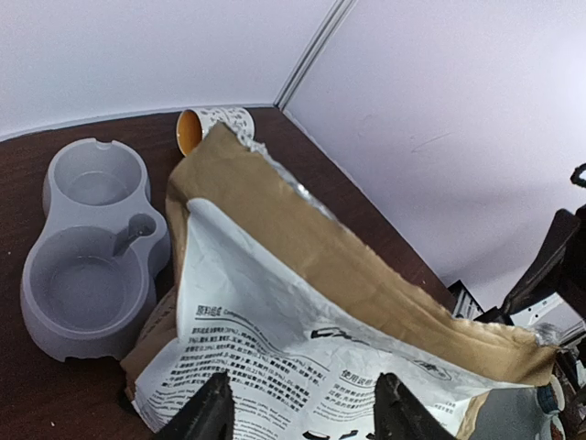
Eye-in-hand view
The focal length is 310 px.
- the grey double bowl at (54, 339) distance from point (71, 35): 0.427 m
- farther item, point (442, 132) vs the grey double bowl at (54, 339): point (442, 132)
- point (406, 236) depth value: 0.765 m
